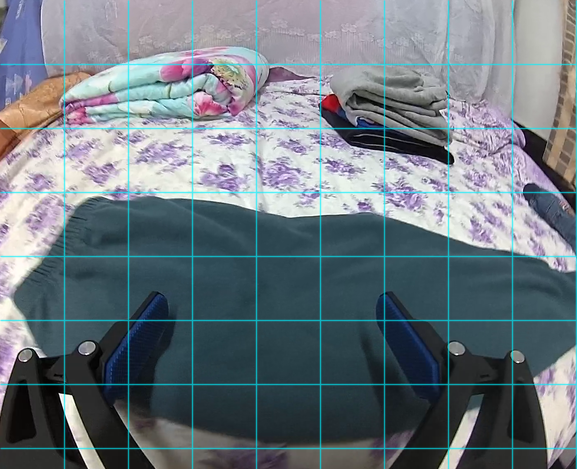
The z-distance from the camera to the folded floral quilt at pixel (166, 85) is 36.5 centimeters.
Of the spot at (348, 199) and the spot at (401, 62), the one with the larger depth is the spot at (401, 62).
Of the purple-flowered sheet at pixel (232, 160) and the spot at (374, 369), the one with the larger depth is the purple-flowered sheet at pixel (232, 160).
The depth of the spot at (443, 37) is 52.9 centimeters.
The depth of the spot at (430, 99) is 37.4 centimeters.
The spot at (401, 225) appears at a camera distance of 21.8 centimeters.
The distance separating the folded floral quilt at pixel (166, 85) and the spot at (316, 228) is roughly 39.4 centimeters.
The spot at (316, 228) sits 19.9 centimeters from the camera.
